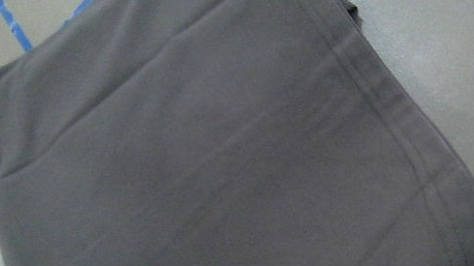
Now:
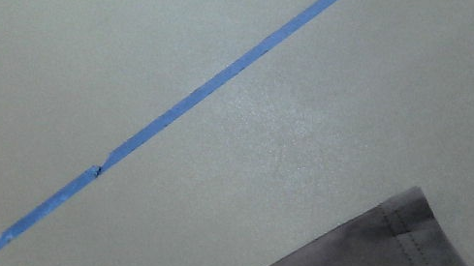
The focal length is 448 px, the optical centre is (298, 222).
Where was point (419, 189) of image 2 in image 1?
out of view
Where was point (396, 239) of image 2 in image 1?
out of view
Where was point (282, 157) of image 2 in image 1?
out of view
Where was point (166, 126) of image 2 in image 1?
out of view
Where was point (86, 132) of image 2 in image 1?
out of view
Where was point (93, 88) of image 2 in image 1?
out of view
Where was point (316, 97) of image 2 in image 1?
out of view
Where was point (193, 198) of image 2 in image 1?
out of view
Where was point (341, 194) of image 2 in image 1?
out of view
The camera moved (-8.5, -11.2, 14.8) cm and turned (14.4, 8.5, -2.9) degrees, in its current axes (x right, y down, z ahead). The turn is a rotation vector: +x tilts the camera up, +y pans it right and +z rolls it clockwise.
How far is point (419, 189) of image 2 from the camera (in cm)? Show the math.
Same point in image 1: out of view, so can't triangulate
Depth: about 22.9 cm
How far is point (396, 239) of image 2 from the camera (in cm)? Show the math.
Same point in image 1: out of view, so can't triangulate
Depth: about 21.8 cm
